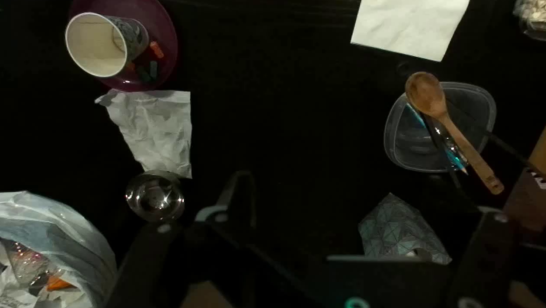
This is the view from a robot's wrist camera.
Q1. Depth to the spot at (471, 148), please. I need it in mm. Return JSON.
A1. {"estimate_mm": 521}

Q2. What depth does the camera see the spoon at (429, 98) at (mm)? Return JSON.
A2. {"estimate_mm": 474}

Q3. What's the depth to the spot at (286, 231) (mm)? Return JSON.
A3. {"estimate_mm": 753}

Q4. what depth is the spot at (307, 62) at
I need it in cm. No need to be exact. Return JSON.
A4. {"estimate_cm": 57}

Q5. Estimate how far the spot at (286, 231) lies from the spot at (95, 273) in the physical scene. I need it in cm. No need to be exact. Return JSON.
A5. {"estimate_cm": 41}

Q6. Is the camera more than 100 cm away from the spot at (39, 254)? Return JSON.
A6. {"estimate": false}

